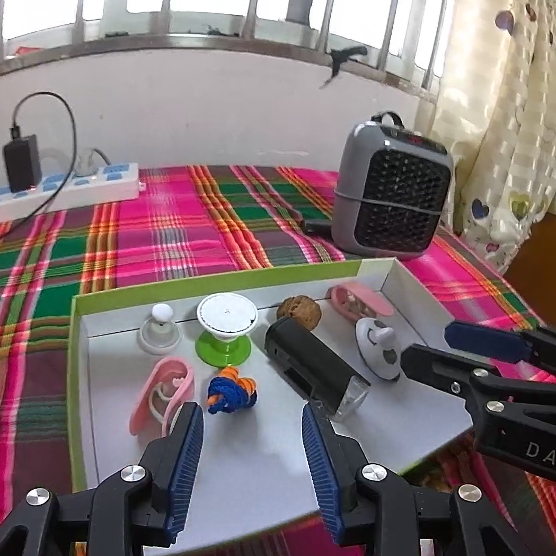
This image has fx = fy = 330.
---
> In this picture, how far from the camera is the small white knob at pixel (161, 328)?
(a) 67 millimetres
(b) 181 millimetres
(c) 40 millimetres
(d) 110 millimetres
b
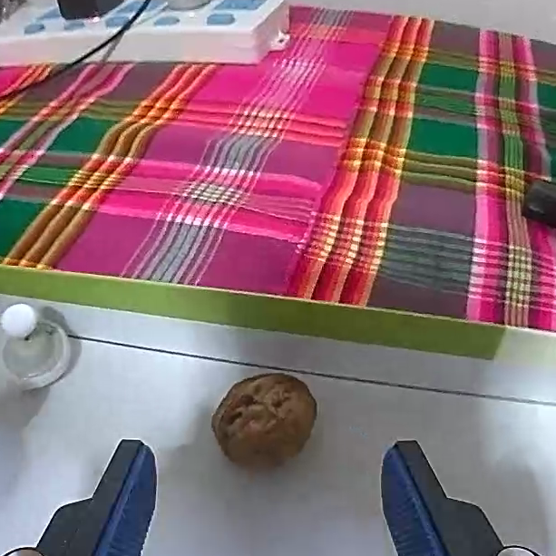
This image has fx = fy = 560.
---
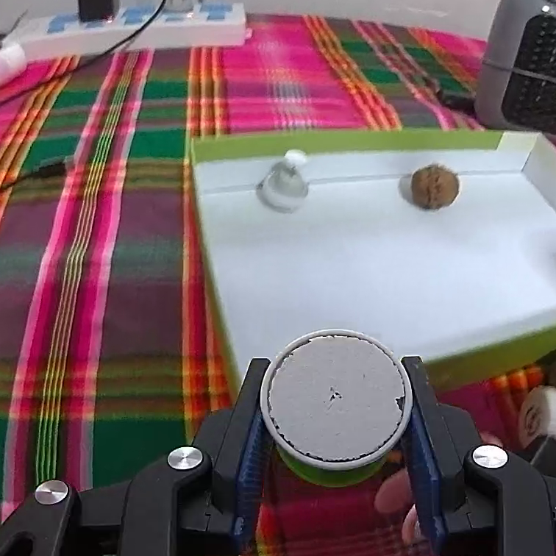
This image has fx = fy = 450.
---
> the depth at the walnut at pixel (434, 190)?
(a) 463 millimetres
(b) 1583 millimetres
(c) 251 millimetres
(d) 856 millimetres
c
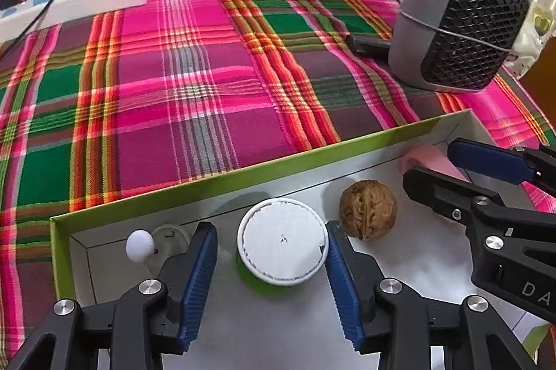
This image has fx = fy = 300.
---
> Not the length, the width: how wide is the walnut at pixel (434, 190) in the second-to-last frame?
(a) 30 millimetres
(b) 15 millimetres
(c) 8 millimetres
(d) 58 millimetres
a
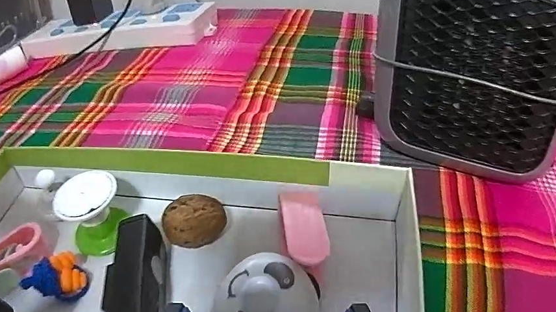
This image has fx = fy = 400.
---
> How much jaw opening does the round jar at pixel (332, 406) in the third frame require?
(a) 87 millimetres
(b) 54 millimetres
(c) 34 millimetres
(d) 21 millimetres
c
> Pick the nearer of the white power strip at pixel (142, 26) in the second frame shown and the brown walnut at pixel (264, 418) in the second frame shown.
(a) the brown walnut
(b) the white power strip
a
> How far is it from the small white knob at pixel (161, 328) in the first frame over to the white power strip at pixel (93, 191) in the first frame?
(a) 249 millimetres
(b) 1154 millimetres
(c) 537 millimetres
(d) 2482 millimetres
a
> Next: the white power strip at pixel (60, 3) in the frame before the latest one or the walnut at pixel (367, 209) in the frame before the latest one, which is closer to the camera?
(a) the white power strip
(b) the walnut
b
